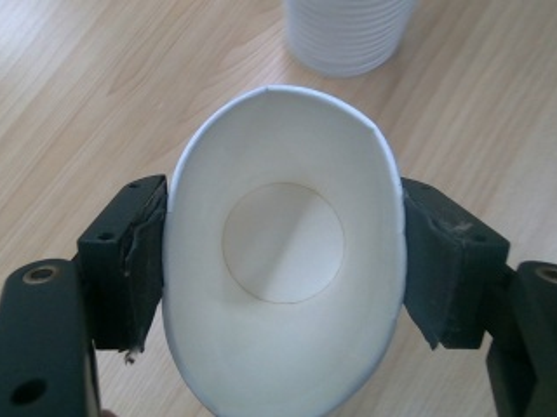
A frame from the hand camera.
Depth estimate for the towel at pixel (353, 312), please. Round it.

I can't find the towel in this picture.

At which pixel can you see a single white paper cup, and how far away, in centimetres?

(284, 252), 14 centimetres

